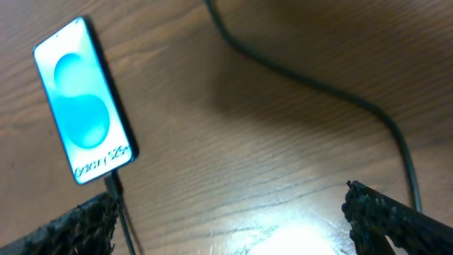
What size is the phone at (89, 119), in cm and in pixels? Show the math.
Real span: about 15.3 cm
Edges: (58, 31), (108, 171)
Span in the image = sqrt((108 - 58)^2 + (171 - 31)^2) = 149 px
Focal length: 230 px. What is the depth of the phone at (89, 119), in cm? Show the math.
Distance from the camera = focal length * real span / span in the image = 230 * 15.3 / 149 = 23.6 cm
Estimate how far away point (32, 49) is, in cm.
25.2
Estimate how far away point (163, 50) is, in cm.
21.5
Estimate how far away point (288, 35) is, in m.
0.19
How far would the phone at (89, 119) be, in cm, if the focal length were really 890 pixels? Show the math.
Distance from the camera = focal length * real span / span in the image = 890 * 15.3 / 149 = 91.4 cm
